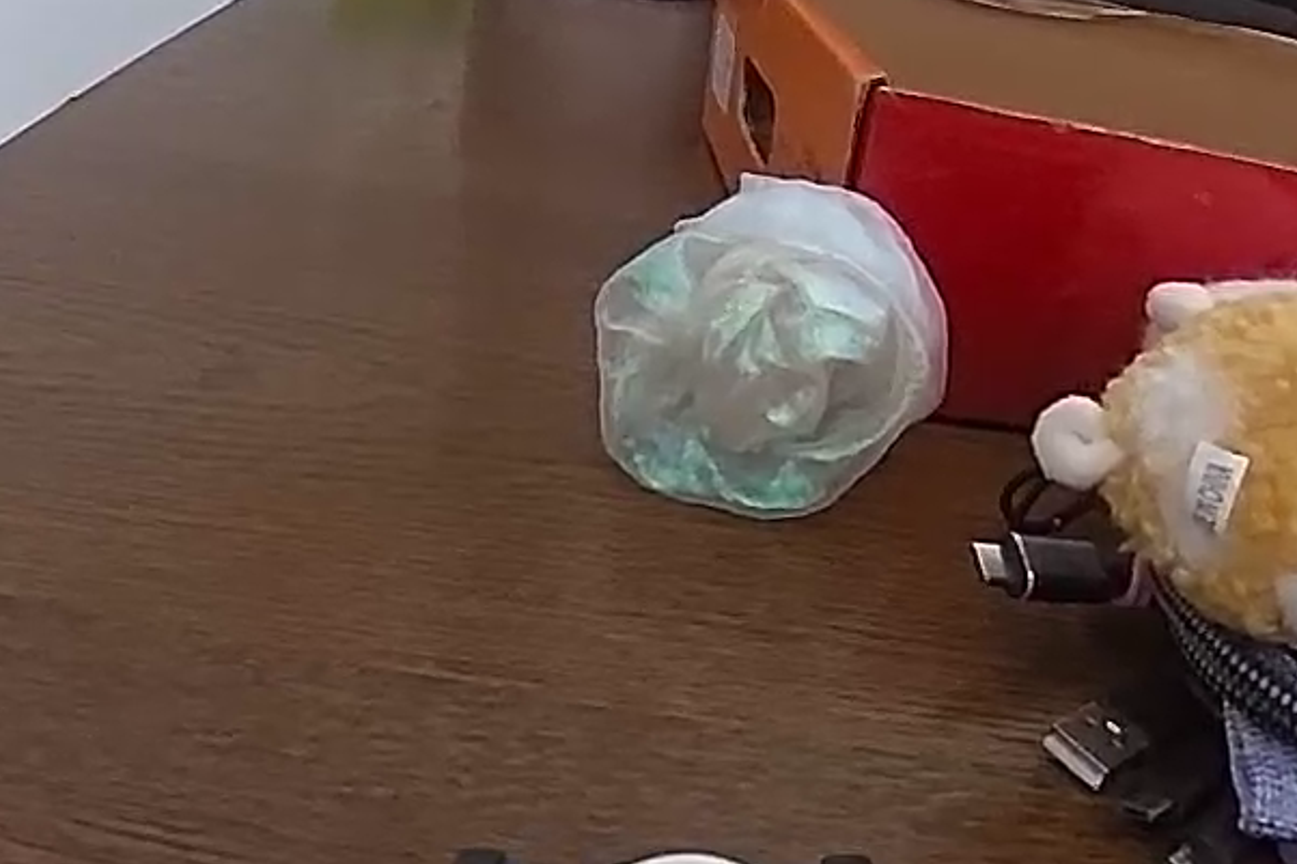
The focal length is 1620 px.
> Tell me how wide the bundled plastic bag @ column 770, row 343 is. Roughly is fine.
0.07 m.
